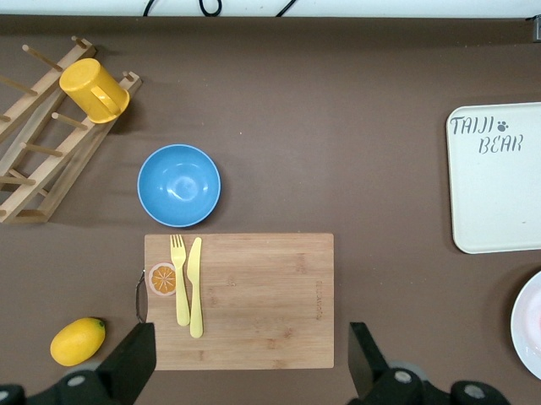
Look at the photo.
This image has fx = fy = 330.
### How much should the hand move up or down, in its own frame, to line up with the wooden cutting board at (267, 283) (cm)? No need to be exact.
down 11

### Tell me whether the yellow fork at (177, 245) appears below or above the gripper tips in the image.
Above

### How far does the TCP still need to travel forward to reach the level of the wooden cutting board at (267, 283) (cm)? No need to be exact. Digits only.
40

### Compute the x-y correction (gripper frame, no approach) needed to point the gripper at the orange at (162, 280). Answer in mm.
left 181, then down 101

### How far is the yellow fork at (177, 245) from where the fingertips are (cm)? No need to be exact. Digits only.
43

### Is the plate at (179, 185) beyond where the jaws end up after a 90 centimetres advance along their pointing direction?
No

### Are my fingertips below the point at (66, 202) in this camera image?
Yes

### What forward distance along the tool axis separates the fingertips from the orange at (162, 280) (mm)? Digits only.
393

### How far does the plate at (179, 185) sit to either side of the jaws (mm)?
left 154

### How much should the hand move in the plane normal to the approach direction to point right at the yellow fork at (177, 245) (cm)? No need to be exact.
left 16, then down 4

